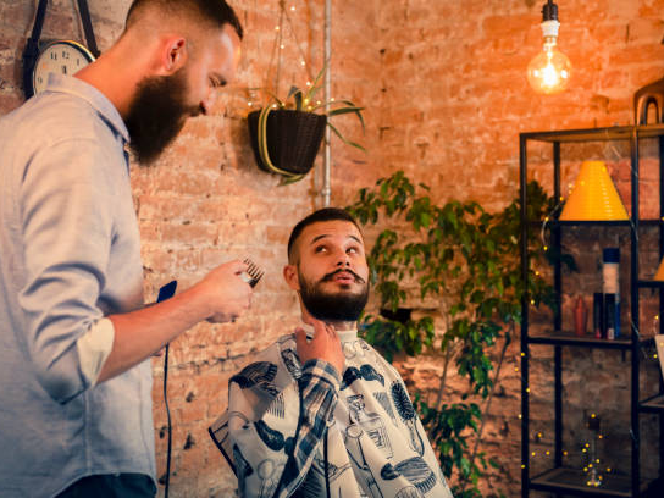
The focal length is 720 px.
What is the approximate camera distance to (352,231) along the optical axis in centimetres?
224

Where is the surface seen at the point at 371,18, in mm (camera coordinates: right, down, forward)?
(220, -1275, 3998)

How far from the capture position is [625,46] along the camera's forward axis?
11.1 feet

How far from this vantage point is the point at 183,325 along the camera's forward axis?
4.16 ft

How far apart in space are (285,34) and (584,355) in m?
2.07

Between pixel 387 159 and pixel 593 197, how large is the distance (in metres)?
1.26

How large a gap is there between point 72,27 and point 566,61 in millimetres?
2120

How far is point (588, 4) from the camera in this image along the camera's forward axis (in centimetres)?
346

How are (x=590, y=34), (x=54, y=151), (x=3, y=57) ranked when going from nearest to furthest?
1. (x=54, y=151)
2. (x=3, y=57)
3. (x=590, y=34)

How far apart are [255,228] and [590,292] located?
163cm

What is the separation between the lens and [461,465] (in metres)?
3.20

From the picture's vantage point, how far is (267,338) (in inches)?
125

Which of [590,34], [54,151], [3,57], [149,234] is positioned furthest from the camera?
[590,34]

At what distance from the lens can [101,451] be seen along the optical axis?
50.2 inches

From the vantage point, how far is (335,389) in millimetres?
1755

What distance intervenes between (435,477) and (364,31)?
8.65ft

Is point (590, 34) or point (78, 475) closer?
point (78, 475)

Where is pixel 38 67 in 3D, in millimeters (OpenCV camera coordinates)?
(-858, -530, 2117)

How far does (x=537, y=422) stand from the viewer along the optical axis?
3.56 m

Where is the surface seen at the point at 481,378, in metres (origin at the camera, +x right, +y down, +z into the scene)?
(0.67, 0.58, 3.24)

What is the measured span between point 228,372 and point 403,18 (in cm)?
223

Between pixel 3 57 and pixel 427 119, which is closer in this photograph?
pixel 3 57

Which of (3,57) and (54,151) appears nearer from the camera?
(54,151)
